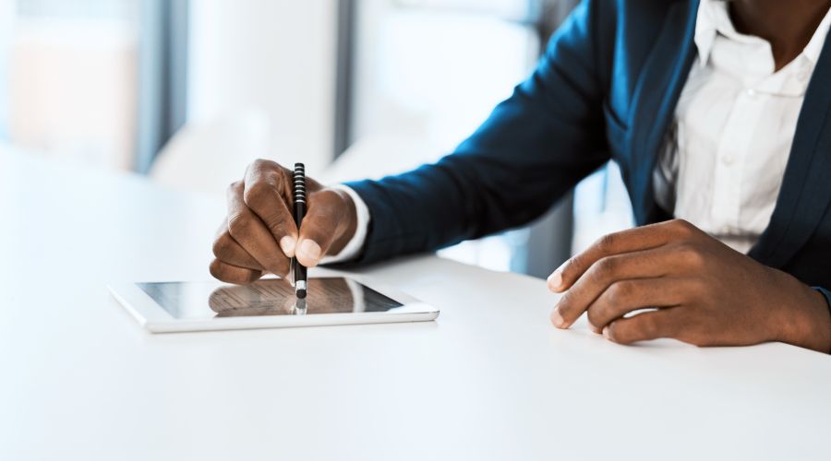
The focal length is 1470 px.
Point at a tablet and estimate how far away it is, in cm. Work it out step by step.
Pixel: (267, 303)
Edges: (112, 292), (436, 309)
Apparent span = √((436 − 112)² + (309 − 292)²) = 324 px
Actual span ≈ 22.9 cm
Depth = focal length × actual span ÷ apparent span = 1470 × 22.9 ÷ 324 = 103.9 cm
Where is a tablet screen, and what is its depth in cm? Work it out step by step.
Pixel: (265, 298)
Edges: (145, 292), (400, 303)
Apparent span = √((400 − 145)² + (303 − 292)²) = 255 px
Actual span ≈ 18.3 cm
Depth = focal length × actual span ÷ apparent span = 1470 × 18.3 ÷ 255 = 105.5 cm
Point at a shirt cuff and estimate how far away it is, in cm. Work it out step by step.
Pixel: (358, 230)
Edges: (345, 261), (359, 195)
Apparent span = √((359 − 345)² + (261 − 195)²) = 67 px
Actual span ≈ 5.6 cm
Depth = focal length × actual span ÷ apparent span = 1470 × 5.6 ÷ 67 = 122.9 cm
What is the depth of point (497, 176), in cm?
146.4
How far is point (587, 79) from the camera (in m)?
1.495
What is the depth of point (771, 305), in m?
1.011
